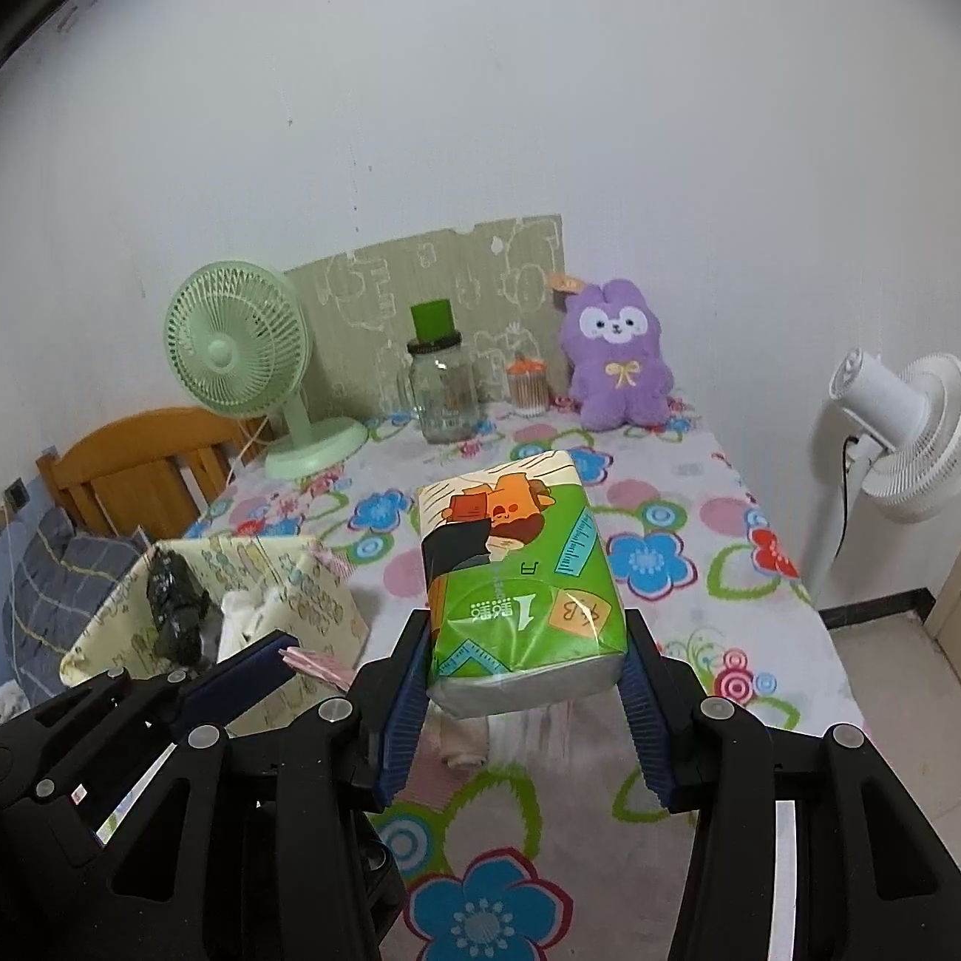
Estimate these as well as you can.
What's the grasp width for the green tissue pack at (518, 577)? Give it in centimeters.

Around 4.7 cm

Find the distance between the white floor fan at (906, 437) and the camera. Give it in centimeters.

Around 49.8 cm

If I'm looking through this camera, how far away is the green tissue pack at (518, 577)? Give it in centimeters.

Around 11.5 cm

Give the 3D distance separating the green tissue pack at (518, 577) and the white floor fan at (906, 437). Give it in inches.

Around 27.5 in

